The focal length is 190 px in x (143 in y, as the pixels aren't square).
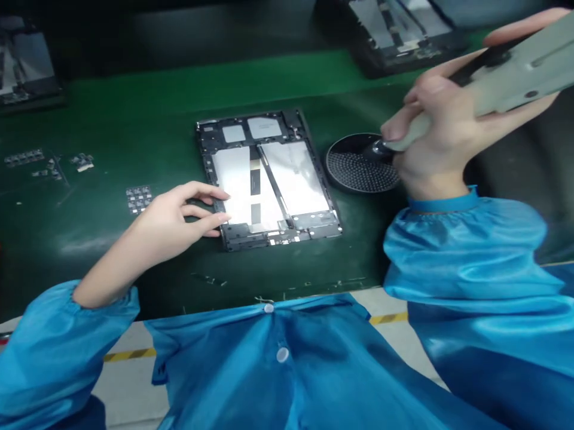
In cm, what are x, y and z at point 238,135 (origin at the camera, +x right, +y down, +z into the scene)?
(-6.8, -14.9, 25.1)

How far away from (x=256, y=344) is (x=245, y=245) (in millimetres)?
202

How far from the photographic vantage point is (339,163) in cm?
30.3

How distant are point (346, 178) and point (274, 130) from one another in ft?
0.449

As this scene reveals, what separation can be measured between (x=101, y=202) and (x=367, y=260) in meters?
0.396

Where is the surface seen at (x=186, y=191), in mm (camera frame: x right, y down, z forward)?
(-109, -34, 183)

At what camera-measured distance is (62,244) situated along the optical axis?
0.624 feet

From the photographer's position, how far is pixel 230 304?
0.790 ft

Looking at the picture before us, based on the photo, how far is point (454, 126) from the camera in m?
0.177

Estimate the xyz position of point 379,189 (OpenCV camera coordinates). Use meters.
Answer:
(0.120, -0.048, 0.309)

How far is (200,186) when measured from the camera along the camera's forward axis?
0.195 meters

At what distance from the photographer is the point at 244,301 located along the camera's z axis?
0.246 m

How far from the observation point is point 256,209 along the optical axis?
24.2 cm

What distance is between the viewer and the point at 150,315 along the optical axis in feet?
0.682

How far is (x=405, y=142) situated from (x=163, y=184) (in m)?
0.295

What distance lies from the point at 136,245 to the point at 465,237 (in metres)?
0.315

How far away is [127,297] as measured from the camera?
0.171 metres
